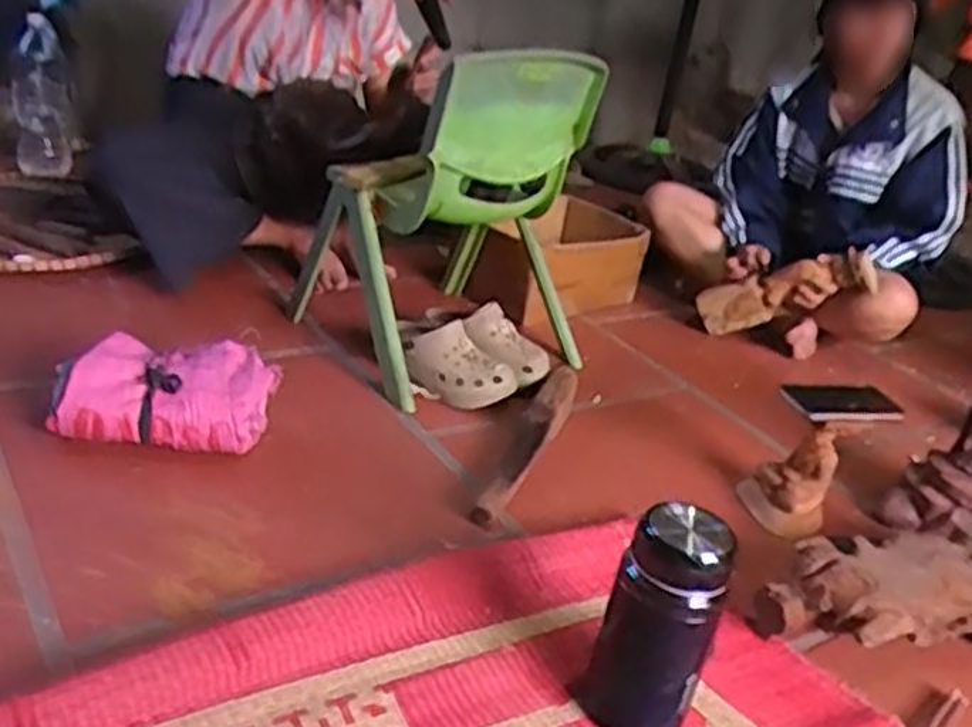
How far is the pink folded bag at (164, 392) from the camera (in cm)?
112.8
